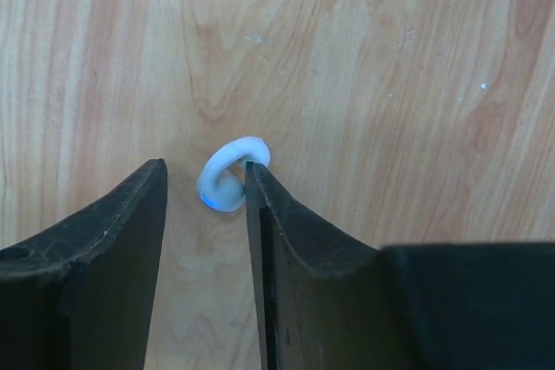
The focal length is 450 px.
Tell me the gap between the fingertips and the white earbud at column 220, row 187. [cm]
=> 1.3 cm
